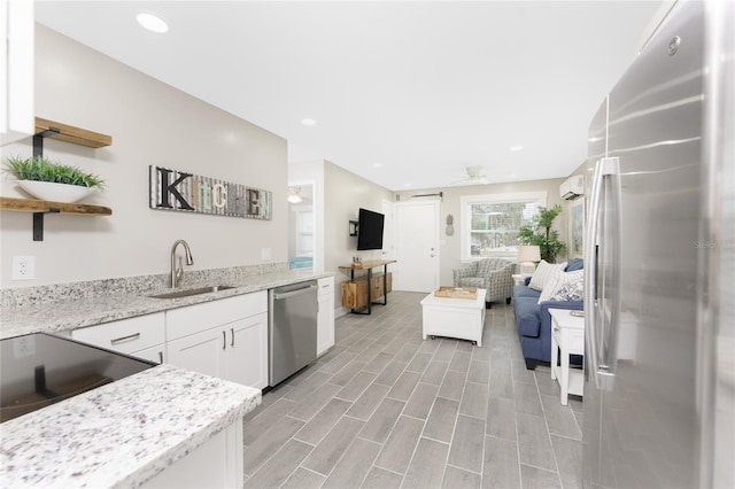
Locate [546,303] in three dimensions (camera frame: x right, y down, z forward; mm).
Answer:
(1663, 551, 2703)

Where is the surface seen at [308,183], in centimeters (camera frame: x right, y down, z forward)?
(-92, -95, 451)

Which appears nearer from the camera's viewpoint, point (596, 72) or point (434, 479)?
point (434, 479)

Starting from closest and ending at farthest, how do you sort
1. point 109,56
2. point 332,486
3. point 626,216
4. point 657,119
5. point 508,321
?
point 657,119 → point 626,216 → point 332,486 → point 109,56 → point 508,321

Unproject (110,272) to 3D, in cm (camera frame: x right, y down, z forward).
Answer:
(-168, 18, 190)

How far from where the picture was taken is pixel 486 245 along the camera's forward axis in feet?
21.3

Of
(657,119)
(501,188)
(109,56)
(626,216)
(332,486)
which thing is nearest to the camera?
(657,119)

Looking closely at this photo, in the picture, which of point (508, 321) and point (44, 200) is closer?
point (44, 200)

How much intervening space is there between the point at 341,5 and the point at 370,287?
4.01m

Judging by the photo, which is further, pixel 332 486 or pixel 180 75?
pixel 180 75

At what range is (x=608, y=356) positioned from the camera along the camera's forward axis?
98 cm

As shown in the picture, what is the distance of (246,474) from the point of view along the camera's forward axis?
1.57m

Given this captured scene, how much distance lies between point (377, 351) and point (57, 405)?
2916 mm

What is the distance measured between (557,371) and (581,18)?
2.61 m

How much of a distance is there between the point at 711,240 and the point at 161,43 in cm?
261

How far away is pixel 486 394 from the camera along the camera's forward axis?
2.38 meters

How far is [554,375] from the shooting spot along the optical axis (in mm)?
2611

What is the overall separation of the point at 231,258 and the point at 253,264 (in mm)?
268

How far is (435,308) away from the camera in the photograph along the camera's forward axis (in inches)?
141

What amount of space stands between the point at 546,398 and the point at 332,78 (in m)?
2.99

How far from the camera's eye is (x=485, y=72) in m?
2.12

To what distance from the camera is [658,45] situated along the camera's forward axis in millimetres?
747

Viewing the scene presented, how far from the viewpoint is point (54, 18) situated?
1.60m
